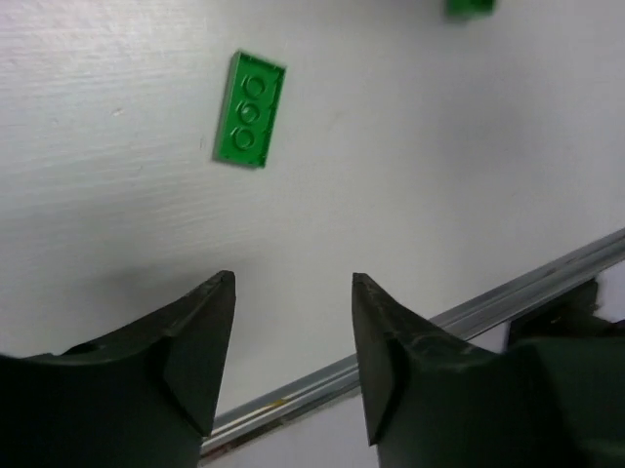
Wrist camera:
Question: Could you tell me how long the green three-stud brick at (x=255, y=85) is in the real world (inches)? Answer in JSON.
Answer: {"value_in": 2.7}

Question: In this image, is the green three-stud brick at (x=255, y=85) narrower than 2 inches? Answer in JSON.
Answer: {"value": true}

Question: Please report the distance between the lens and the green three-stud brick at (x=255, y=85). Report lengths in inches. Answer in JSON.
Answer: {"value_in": 9.8}

